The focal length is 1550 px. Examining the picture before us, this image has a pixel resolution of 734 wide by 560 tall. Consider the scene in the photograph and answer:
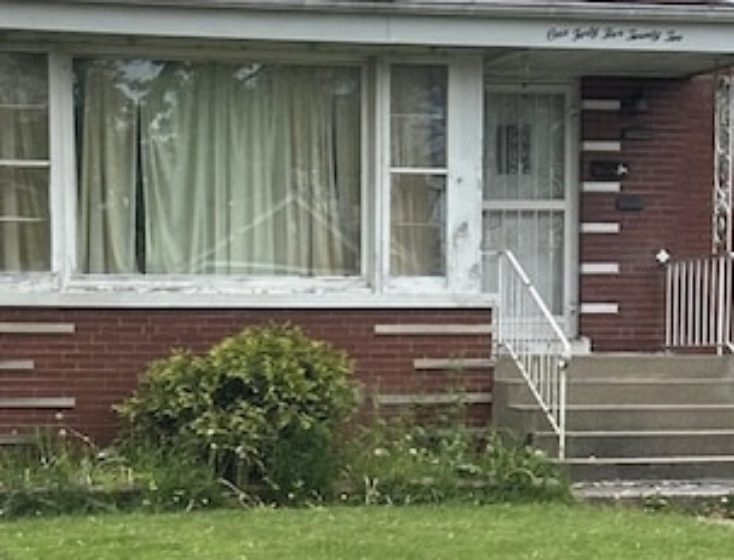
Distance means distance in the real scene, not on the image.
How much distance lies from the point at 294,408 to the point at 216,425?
539mm

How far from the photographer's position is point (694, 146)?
528 inches

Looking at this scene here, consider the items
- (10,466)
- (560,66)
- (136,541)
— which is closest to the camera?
(136,541)

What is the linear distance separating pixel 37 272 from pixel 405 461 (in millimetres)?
3017

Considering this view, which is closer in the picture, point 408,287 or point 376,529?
point 376,529

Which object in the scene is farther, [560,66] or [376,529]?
[560,66]

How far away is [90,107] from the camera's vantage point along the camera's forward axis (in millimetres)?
11429

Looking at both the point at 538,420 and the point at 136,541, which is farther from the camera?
the point at 538,420

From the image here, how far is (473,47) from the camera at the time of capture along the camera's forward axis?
1159cm

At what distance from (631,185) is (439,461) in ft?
11.8

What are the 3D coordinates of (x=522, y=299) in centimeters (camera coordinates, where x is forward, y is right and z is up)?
(1287, 127, -16)

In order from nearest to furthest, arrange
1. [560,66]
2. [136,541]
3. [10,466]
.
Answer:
[136,541] → [10,466] → [560,66]

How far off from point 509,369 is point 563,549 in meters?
3.87

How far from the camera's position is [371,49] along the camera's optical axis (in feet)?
38.4

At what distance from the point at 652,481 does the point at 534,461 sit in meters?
0.95

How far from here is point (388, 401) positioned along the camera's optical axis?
11711 millimetres

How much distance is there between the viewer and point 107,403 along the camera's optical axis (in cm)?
1128

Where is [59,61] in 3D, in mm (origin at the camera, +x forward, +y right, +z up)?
(11228, -2253, 1597)

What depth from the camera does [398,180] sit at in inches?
470

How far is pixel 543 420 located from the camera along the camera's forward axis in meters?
11.3

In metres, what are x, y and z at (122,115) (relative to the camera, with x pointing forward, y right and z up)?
(11.54, -1.84, 1.24)

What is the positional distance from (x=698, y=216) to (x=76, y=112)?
545 centimetres

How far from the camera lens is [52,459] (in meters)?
10.7
